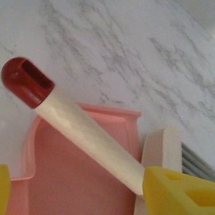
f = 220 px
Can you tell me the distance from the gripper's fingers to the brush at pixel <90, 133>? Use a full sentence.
The brush at pixel <90, 133> lies roughly 5.8 cm from the fingertips.

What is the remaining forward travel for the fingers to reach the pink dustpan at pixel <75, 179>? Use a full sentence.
Projected onto the approach axis, the distance from the fingertips to the pink dustpan at pixel <75, 179> comes to 6.4 cm.

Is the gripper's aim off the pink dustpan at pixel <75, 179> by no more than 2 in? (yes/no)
No

